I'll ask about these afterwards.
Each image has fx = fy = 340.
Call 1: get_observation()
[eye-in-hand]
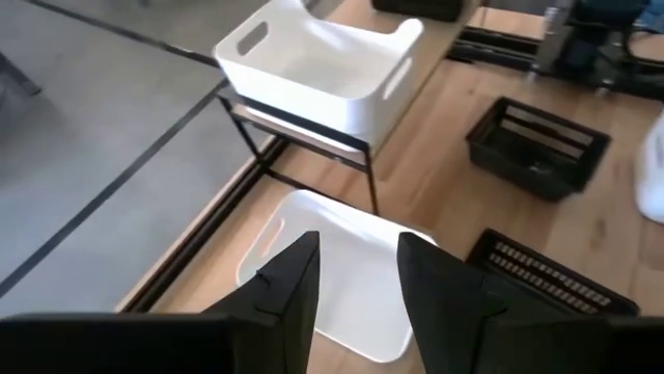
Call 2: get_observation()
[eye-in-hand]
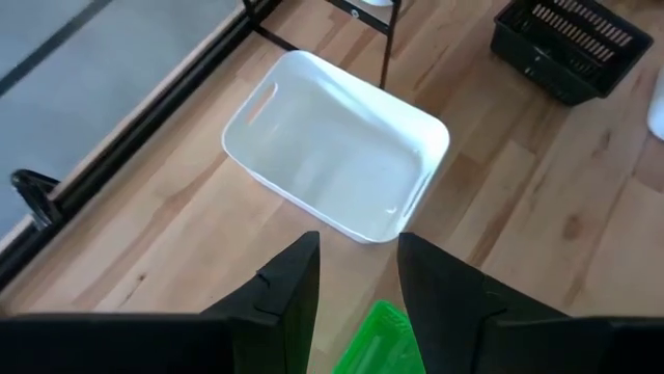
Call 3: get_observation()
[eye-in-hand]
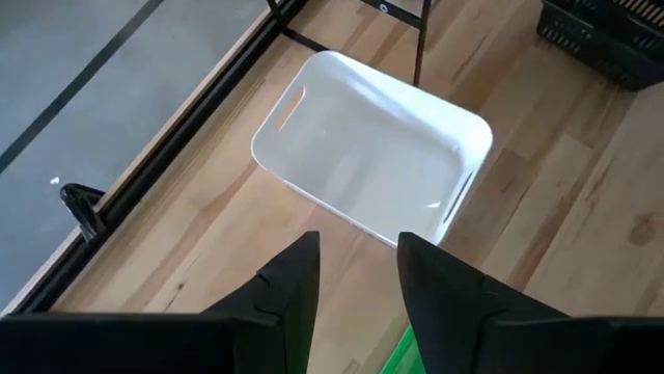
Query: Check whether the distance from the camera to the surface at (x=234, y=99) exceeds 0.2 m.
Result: Yes
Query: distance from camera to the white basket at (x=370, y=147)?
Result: Approximately 0.39 m
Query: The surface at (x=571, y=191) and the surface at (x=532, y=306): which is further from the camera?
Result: The surface at (x=571, y=191)
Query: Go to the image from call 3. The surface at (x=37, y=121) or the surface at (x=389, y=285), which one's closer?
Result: The surface at (x=389, y=285)
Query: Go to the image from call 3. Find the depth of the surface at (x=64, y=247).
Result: Approximately 0.39 m
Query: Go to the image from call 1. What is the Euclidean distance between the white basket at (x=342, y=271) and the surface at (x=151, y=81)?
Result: Approximately 2.47 m
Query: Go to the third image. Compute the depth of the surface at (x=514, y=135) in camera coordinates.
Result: Approximately 0.38 m
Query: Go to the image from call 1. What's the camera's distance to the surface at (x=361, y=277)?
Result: Approximately 0.43 m
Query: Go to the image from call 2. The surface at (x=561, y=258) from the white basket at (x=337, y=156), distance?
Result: Approximately 0.28 m
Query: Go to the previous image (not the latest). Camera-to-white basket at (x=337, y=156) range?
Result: Approximately 0.41 m
